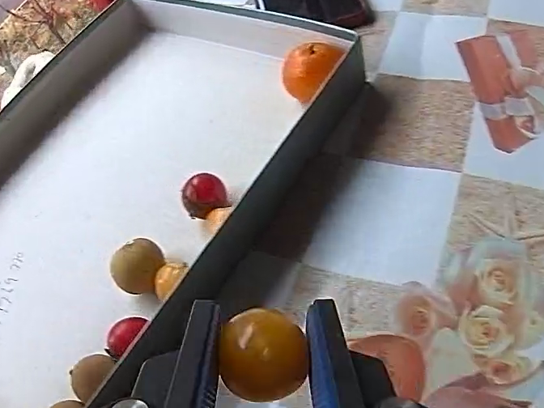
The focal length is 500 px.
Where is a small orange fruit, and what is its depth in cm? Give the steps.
Pixel: (306, 68)
Edge pixels: (289, 93), (322, 43)
Apparent size = sqrt((322 - 289)**2 + (93 - 43)**2) = 60 px
True size ~ 3.4 cm
Distance = focal length * true size / apparent size = 500 * 3.4 / 60 = 28.3 cm
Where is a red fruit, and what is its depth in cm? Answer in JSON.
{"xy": [202, 192], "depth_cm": 24.4}
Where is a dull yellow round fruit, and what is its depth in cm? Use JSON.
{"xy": [91, 371], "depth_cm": 19.7}
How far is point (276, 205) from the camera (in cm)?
24.3
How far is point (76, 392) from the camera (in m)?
0.196
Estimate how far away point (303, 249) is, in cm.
23.5
